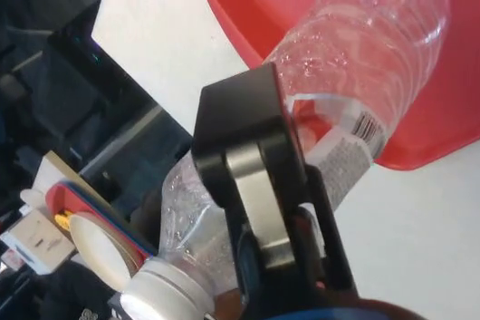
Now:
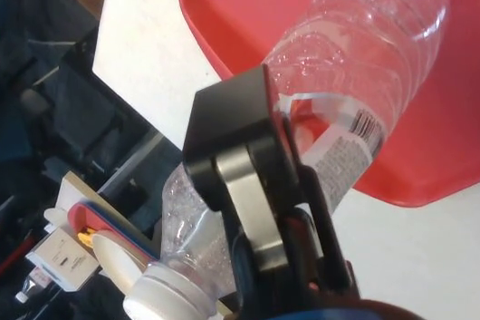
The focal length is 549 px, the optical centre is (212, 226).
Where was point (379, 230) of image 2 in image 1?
[370, 199]
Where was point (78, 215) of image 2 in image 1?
[56, 195]
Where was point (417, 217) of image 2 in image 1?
[407, 183]
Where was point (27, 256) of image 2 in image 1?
[0, 237]
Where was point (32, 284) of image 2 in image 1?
[3, 266]
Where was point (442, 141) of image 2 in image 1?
[439, 104]
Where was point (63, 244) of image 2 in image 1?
[39, 225]
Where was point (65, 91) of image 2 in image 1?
[48, 73]
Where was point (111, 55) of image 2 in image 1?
[115, 19]
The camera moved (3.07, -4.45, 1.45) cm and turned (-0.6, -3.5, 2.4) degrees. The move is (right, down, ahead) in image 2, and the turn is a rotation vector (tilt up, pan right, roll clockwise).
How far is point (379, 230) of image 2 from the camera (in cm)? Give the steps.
In image 1: (370, 199)
Lens distortion: small
Corrected for the turn = (370, 199) rotated by (0.6, 3.5, -2.4) degrees = (406, 185)
Shift in y = 185 - 230 = -45 px
Pixels from centre = 185 - 226 = -41 px
Depth = (focal length * move down - pixels from centre * move ahead) / shift = (549 * (-4.45) - (-41) * 1.45) / (-45) = (-2443.05 - (-59.45)) / (-45) = -2383.6 / (-45) = 53.0 cm
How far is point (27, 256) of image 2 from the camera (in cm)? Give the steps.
In image 1: (0, 237)
Lens distortion: small
Corrected for the turn = (0, 237) rotated by (0.6, 3.5, -2.4) degrees = (38, 239)
Shift in y = 239 - 256 = -17 px
Pixels from centre = 239 - 226 = 13 px
Depth = (focal length * move down - pixels from centre * move ahead) / shift = (549 * (-4.45) - 13 * 1.45) / (-17) = (-2443.05 - 18.85) / (-17) = -2461.9 / (-17) = 144.8 cm
